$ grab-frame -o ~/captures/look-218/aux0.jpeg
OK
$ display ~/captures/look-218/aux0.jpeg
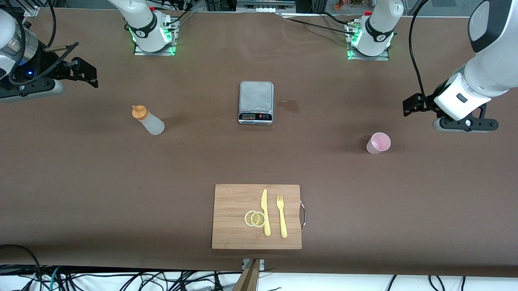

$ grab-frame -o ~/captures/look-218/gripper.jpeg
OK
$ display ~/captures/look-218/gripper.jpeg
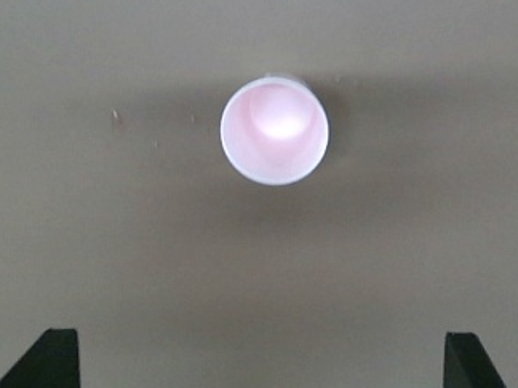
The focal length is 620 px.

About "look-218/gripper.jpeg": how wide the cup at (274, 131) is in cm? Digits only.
8.5
